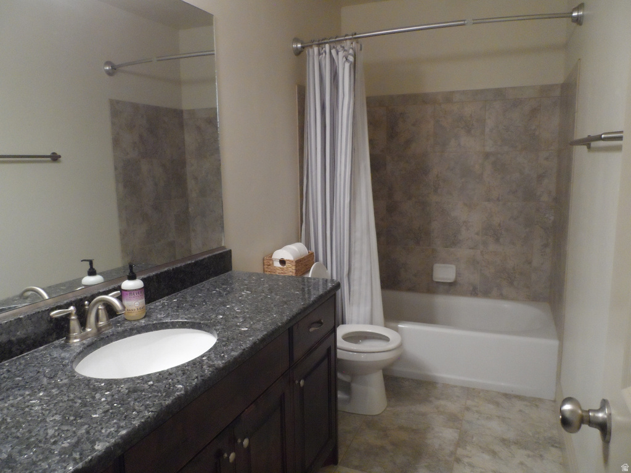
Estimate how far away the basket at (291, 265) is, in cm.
240.8
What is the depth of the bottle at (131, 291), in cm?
143.0
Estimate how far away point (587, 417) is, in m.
0.660
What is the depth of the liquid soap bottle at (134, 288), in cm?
143.0
